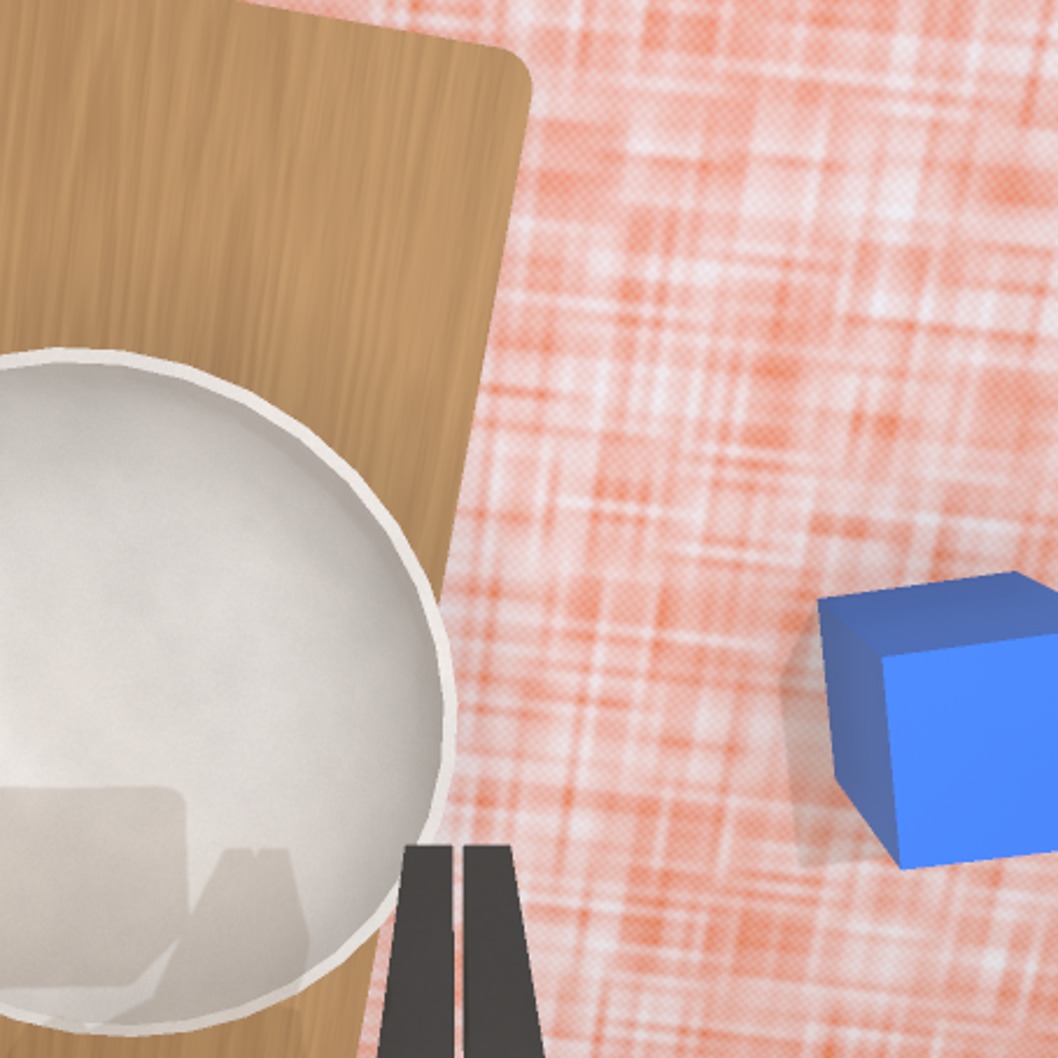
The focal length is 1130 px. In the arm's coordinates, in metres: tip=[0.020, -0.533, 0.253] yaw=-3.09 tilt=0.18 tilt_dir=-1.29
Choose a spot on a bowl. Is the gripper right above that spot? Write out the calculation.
Bowl: at (99, 690)
Where the gripper would land: (478, 590)
Gap right in the image ≈ -0.096 m
Gap up in the image ≈ -0.026 m
Image right, in the arm's axes = (cos(yaw), sin(yaw)) = (cos(-3.09), sin(-3.09)) = (-0.999, -0.052)
Image up, in the arm's axes = (-sin(yaw), cos(yaw)) = (0.052, -0.999)
Move = gap right × image right + gap up × image up = -0.096 × (-0.999, -0.052) + (-0.026) × (0.052, -0.999) = (0.095, 0.031) m
Goal = tip + move = (0.020, -0.533) + (0.095, 0.031) = (0.115, -0.502) m
Length of the move = √(0.095² + 0.031²) = 0.100 m
Lined up (within 0.02 m)? 0.100 ≥ 0.02, so no
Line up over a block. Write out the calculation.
Block: at (977, 718)
Where the gripper would land: (478, 590)
Gap right in the image ≈ 0.103 m
Gap up in the image ≈ -0.014 m
Image right, in the arm's axes = (cos(yaw), sin(yaw)) = (cos(-3.09), sin(-3.09)) = (-0.999, -0.052)
Image up, in the arm's axes = (-sin(yaw), cos(yaw)) = (0.052, -0.999)
Move = gap right × image right + gap up × image up = 0.103 × (-0.999, -0.052) + (-0.014) × (0.052, -0.999) = (-0.104, 0.009) m
Goal = tip + move = (0.020, -0.533) + (-0.104, 0.009) = (-0.084, -0.524) m
Length of the move = √((-0.104)² + 0.009²) = 0.104 m
Already lined up (within 0.02 m)? 0.104 ≥ 0.02, so no
